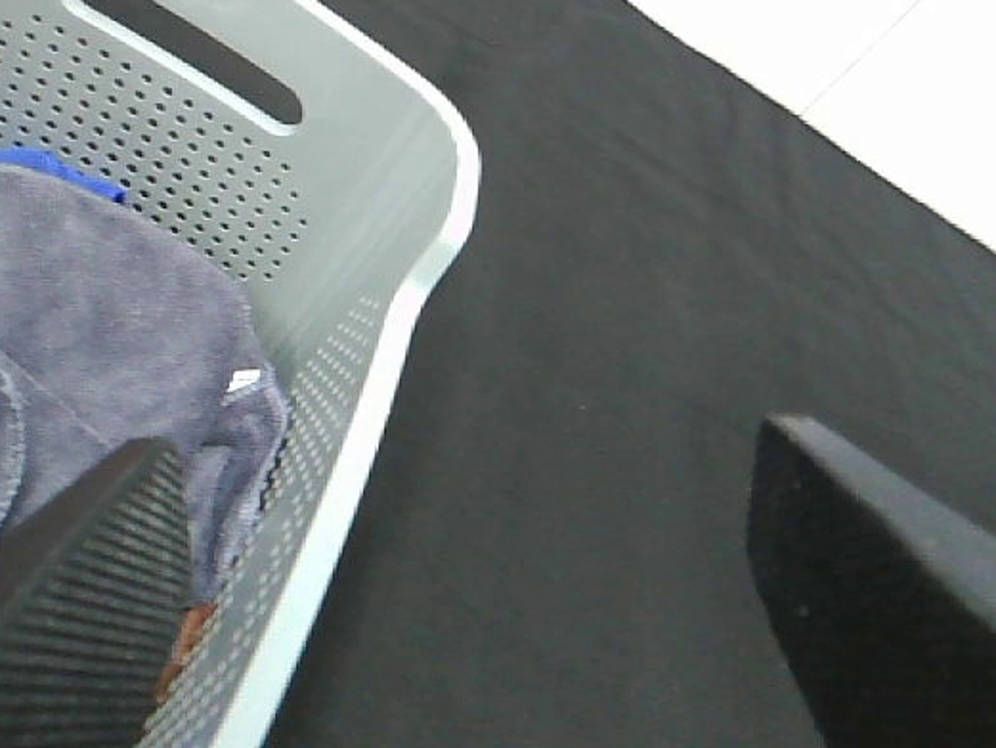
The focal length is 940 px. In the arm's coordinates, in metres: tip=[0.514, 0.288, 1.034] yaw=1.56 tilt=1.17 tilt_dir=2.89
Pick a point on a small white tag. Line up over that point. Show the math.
Small white tag: pixel (247, 375)
Spot straight below the gripper: below the image
Error right in the image ≈ 0.040 m
Error up in the image ≈ 0.184 m
Image right, in the arm's axes = (cos(yaw), sin(yaw)) = (cos(1.56), sin(1.56)) = (0.011, 1.000)
Image up, in the arm's axes = (-sin(yaw), cos(yaw)) = (-1.000, 0.011)
Move = error right × image right + error up × image up = 0.040 × (0.011, 1.000) + 0.184 × (-1.000, 0.011) = (-0.184, 0.042) m
New position = tip + move = (0.514, 0.288) + (-0.184, 0.042) = (0.330, 0.330) m
Length of the move = √((-0.184)² + 0.042²) = 0.189 m
Lined up to begin with (within 0.02 m)? 0.189 ≥ 0.02, so no
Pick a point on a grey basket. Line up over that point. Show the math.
Grey basket: pixel (341, 211)
Spot straight below the gripper: below the image
Error right in the image ≈ 0.055 m
Error up in the image ≈ 0.252 m
Image right, in the arm's axes = (cos(yaw), sin(yaw)) = (cos(1.56), sin(1.56)) = (0.011, 1.000)
Image up, in the arm's axes = (-sin(yaw), cos(yaw)) = (-1.000, 0.011)
Move = error right × image right + error up × image up = 0.055 × (0.011, 1.000) + 0.252 × (-1.000, 0.011) = (-0.251, 0.058) m
New position = tip + move = (0.514, 0.288) + (-0.251, 0.058) = (0.263, 0.346) m
Length of the move = √((-0.251)² + 0.058²) = 0.258 m
Lined up to begin with (within 0.02 m)? 0.258 ≥ 0.02, so no
